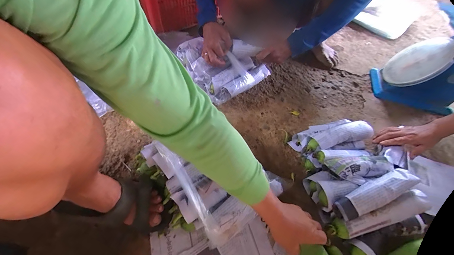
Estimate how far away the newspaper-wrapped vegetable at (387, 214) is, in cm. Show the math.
Edge pixels: (335, 234), (427, 200)
Real span ~ 22.9 cm
Span in pixels = sqrt((427 - 335)**2 + (234 - 200)**2) = 98 px
Focal length ~ 200 px
Depth = focal length * real span / span in pixels = 200 * 22.9 / 98 = 46.7 cm
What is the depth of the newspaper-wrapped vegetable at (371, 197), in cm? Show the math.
Edge pixels: (339, 213), (414, 175)
Real span ~ 19.5 cm
Span in pixels = sqrt((414 - 339)**2 + (213 - 175)**2) = 84 px
Depth = focal length * real span / span in pixels = 200 * 19.5 / 84 = 46.4 cm
